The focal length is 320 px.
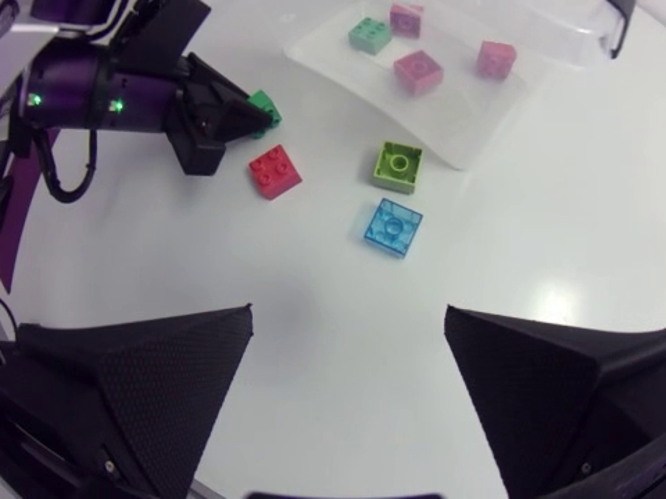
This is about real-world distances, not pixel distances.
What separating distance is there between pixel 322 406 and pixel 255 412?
0.187 ft

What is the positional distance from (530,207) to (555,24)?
10.91 inches

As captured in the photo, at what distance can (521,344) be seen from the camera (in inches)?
2.36

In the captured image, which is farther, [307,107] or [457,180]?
[307,107]

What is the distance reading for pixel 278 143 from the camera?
268mm

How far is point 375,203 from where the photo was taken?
0.793ft

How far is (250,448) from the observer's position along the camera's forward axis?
0.224 metres

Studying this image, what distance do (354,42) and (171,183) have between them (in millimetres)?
233

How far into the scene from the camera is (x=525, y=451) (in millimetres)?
51

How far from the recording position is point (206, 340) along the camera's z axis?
0.075 m

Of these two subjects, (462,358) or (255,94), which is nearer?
(462,358)

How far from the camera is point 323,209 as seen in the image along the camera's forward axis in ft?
0.816

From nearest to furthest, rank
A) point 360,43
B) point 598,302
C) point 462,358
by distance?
point 462,358 < point 598,302 < point 360,43

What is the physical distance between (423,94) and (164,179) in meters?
0.267

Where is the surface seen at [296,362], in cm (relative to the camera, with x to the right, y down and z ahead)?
(-2.9, 8.7, 23.1)

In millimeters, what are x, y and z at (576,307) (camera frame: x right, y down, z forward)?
(195, 50, 197)

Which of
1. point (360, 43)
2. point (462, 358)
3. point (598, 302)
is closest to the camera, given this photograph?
point (462, 358)

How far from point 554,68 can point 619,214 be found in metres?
0.170

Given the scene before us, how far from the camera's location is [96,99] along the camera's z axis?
130 mm

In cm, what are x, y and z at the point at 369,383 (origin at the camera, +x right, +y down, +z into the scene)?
(2.6, 10.0, 21.9)

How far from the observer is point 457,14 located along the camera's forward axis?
0.267 m

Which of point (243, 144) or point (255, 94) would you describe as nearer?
point (255, 94)

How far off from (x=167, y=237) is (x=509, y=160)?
317 millimetres
